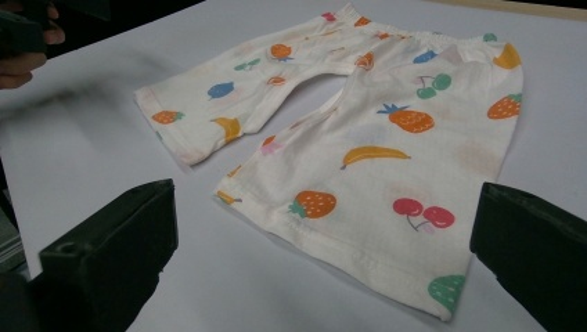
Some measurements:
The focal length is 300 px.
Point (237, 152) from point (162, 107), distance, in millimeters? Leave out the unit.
119
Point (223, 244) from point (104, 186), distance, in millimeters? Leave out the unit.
125
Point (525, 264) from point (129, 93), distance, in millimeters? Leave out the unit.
377
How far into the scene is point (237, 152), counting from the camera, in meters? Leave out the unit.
0.240
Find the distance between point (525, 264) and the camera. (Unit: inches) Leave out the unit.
2.8
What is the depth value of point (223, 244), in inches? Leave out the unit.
7.2
